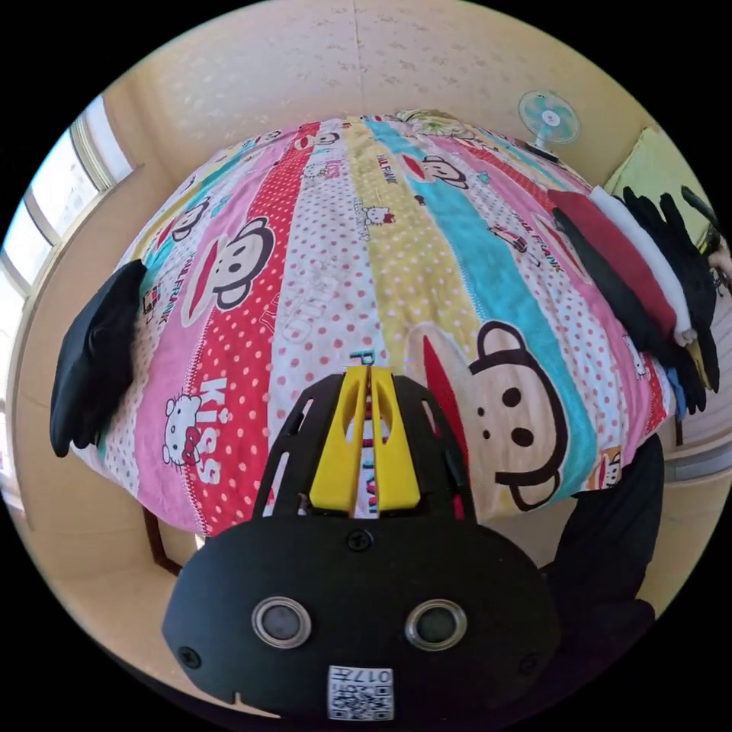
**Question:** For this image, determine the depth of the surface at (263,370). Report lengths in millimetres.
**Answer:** 190 millimetres

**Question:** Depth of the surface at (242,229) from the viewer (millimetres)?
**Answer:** 291 millimetres

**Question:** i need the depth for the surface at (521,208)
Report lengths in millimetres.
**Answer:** 307 millimetres

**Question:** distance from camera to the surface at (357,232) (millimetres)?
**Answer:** 259 millimetres

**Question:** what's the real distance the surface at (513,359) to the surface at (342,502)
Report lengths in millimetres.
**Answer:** 204 millimetres

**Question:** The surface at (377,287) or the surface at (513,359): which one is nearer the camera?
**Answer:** the surface at (513,359)

